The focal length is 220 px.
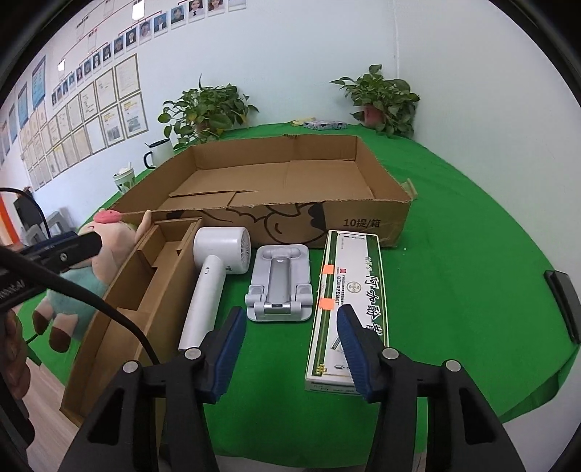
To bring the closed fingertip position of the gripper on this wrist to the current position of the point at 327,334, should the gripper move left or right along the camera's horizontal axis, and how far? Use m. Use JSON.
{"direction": "right", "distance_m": 0.029}

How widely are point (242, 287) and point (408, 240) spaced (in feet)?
0.810

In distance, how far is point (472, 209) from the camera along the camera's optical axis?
382 millimetres

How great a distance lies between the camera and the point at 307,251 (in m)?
0.289

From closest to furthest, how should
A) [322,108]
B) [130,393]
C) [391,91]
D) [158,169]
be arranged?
[130,393] → [158,169] → [391,91] → [322,108]

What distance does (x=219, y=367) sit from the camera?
7.1 cm

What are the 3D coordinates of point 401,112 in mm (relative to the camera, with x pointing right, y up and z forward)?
(570, 726, 892)

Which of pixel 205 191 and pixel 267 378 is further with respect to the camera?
pixel 205 191

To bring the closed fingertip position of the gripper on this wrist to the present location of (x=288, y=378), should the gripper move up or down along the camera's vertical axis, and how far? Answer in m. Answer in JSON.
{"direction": "down", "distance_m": 0.078}

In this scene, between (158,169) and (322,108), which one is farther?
(322,108)

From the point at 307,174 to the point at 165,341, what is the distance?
44.1 cm

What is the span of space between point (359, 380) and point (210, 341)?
62 millimetres

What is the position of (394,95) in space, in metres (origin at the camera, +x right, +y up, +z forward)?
(0.529, 0.808, 0.851)

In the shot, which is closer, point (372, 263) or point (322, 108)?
point (372, 263)

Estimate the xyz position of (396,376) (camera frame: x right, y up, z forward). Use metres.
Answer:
(0.036, -0.042, 0.062)

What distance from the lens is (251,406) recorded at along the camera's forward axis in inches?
6.36

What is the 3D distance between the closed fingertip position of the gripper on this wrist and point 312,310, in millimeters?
112

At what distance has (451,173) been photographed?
567mm

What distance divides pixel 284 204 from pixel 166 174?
14.52 inches

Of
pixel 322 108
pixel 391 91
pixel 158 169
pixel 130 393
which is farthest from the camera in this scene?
pixel 322 108

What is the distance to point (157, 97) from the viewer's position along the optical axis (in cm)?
117.0

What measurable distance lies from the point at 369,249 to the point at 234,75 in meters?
1.518

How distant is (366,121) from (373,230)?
113.6 centimetres

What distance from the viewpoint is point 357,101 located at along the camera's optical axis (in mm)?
1006

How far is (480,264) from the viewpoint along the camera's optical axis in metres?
0.254

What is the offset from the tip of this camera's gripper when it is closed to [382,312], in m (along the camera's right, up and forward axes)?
(0.083, -0.018, 0.061)

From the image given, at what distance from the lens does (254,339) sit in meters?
0.216
